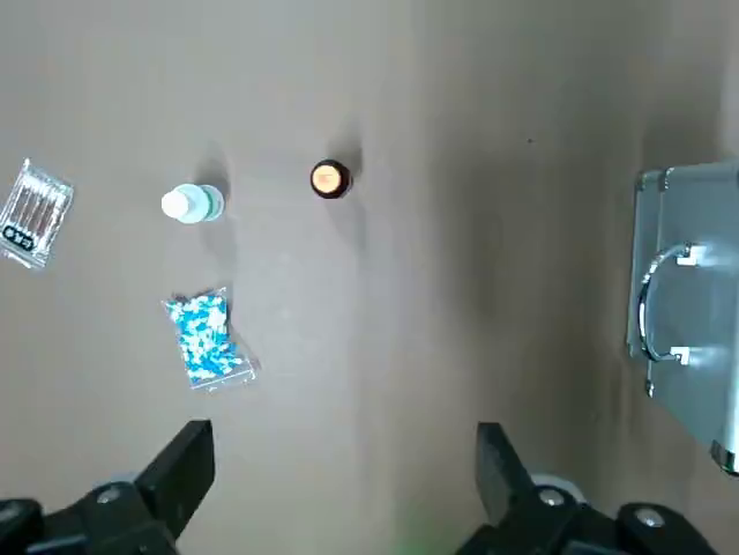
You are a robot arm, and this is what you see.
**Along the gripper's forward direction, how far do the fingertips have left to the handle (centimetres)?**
26.7 cm in the pointing direction.

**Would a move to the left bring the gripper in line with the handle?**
nope

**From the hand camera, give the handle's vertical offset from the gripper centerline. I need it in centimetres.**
Move 4.8 cm up.

